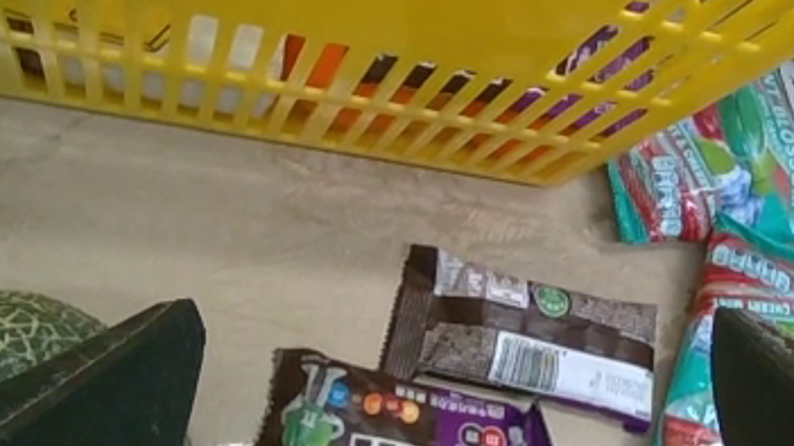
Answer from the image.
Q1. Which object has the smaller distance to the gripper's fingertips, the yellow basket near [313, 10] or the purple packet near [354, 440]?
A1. the yellow basket

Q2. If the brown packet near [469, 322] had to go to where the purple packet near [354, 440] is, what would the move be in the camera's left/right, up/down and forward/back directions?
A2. left by 4.4 cm, down by 4.0 cm and back by 3.9 cm

